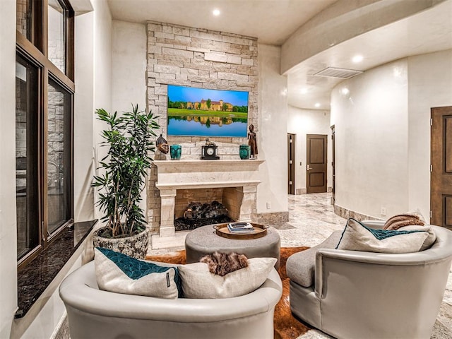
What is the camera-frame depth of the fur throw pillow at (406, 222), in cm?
199.3
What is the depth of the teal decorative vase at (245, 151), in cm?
455.5
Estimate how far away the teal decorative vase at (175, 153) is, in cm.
412.9
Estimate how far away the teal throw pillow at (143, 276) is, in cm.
110.6
